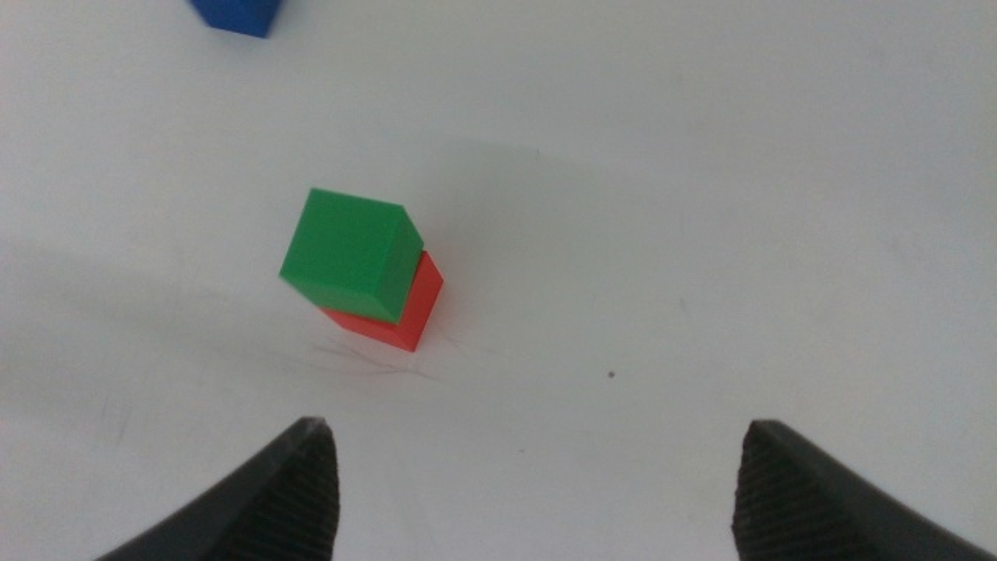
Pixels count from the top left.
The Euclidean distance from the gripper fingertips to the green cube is 0.249 m.
